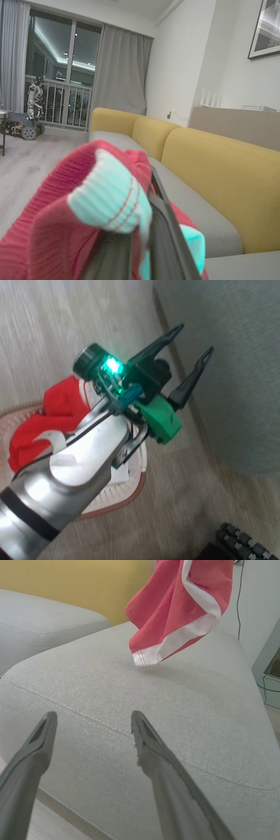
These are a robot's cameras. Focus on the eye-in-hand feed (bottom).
In the comparison between the surface at (271, 649) and the hanging red garment at (177, 606), the closer to the camera is the hanging red garment at (177, 606).
Measured from the camera, the surface at (81, 790) is 32.4 cm away.
In camera coordinates, the surface at (249, 589) has a depth of 115.0 cm.
The real-world distance between the surface at (67, 804) and the surface at (271, 649) is approximately 131.3 cm.
The depth at the surface at (179, 720) is 32.2 cm.
